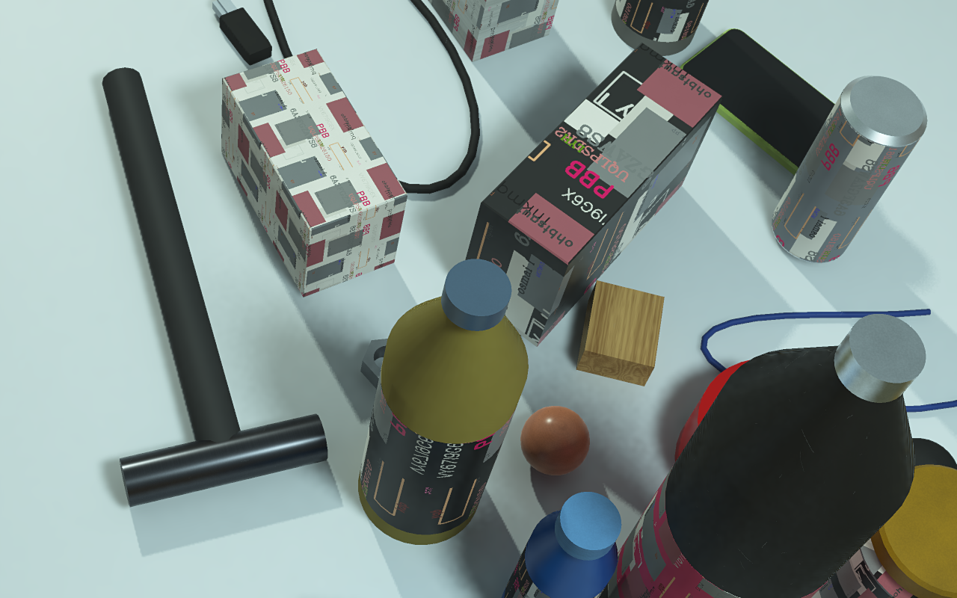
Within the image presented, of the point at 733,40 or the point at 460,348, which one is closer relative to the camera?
the point at 460,348

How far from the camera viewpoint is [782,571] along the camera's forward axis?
62.5 cm

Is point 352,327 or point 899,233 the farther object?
point 899,233

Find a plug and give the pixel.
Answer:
(242,32)

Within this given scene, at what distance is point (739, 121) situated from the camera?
3.288ft

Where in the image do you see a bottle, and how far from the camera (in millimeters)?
[570, 552], 698 millimeters

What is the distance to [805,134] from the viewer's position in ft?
3.30

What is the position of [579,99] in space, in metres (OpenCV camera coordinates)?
(0.069, -0.136, 1.000)

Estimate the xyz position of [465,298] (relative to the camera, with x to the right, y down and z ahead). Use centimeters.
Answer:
(-0.6, 0.0, 64.4)

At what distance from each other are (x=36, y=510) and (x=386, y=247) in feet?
0.83

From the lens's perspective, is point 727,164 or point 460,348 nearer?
point 460,348

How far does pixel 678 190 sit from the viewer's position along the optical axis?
3.189 ft

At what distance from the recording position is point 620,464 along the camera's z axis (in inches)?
33.77

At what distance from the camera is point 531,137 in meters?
0.98

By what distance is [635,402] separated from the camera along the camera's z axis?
88.1cm

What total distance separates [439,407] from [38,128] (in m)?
0.38

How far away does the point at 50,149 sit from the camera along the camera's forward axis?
911 mm

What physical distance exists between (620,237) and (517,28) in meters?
0.19

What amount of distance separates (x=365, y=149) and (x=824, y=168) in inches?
10.95
